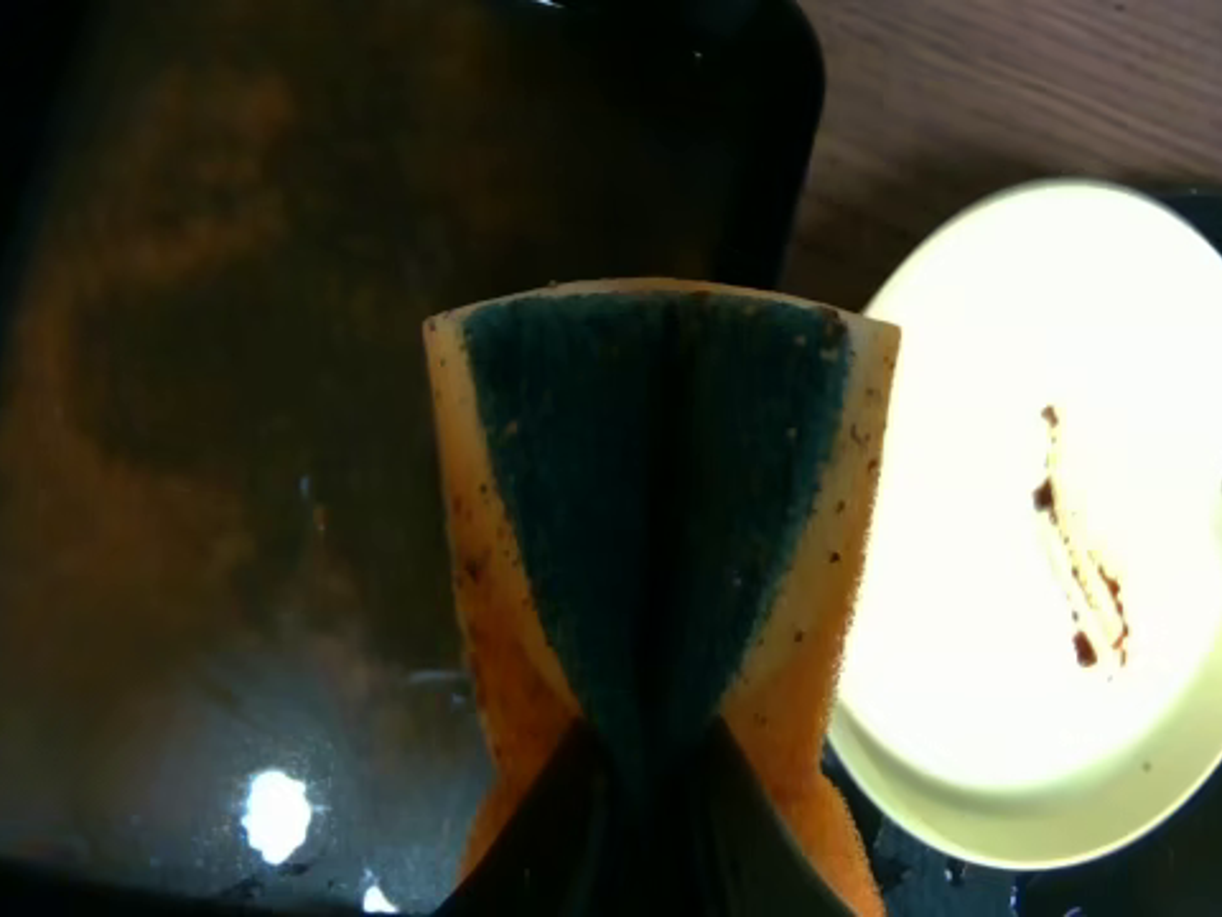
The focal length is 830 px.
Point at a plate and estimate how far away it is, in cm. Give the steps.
Position in the image: (1073, 610)
Endpoints: (1042, 868), (1104, 185)
Span in the image = √((1104 − 1042)² + (868 − 185)²) = 686 px
True span ≈ 19.5 cm
Depth = focal length × true span / span in the image = 830 × 19.5 / 686 = 23.6 cm
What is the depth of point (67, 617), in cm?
20.3
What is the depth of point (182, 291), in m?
0.208
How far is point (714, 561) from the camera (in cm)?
8.2
